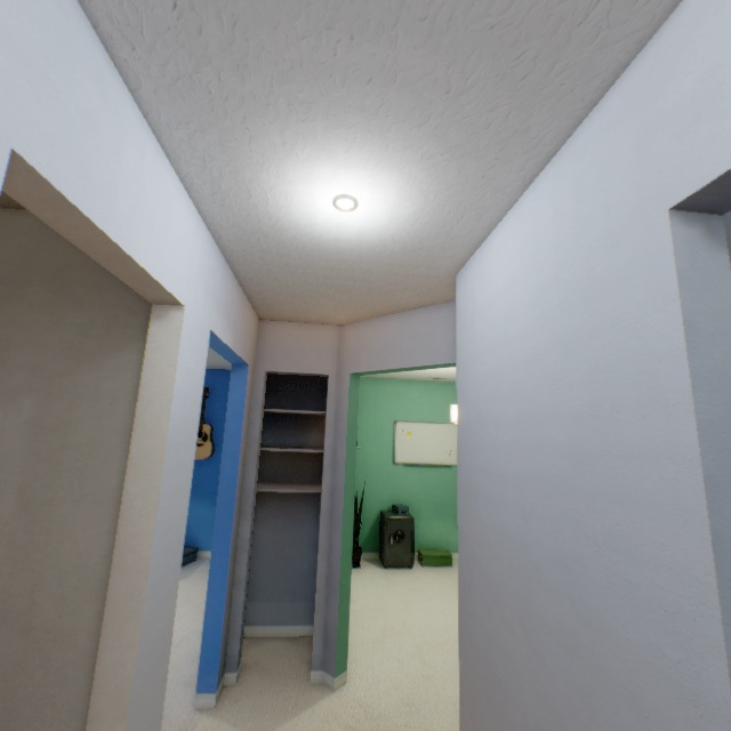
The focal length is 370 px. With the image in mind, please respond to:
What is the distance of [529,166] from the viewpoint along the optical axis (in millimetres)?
1165

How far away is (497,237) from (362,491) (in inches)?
160

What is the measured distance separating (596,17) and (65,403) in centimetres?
195

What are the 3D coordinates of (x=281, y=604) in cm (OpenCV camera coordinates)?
(-70, 200, 305)

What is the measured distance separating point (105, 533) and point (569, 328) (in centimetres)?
170

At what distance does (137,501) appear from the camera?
4.16 feet

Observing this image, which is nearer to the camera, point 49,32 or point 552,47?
point 49,32

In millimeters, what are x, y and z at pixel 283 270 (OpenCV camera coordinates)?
(-442, -516, 1979)

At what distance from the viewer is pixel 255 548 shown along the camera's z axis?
3105 millimetres

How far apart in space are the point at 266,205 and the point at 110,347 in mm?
840

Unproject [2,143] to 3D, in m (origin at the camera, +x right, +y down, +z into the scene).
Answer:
(-0.61, -0.37, 0.61)

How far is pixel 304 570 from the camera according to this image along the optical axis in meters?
3.12

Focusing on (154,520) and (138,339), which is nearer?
(154,520)

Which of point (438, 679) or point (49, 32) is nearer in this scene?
point (49, 32)

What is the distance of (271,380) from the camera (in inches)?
133

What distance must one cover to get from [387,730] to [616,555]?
7.01ft

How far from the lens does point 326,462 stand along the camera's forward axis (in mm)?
2723

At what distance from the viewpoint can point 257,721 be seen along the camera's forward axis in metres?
2.11

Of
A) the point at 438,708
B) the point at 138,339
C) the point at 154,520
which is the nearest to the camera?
the point at 154,520

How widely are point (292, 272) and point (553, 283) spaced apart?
4.43 feet

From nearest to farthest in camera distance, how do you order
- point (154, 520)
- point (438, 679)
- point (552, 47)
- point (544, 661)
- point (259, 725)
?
1. point (552, 47)
2. point (544, 661)
3. point (154, 520)
4. point (259, 725)
5. point (438, 679)

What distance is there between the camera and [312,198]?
1365mm

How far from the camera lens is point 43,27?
68 centimetres
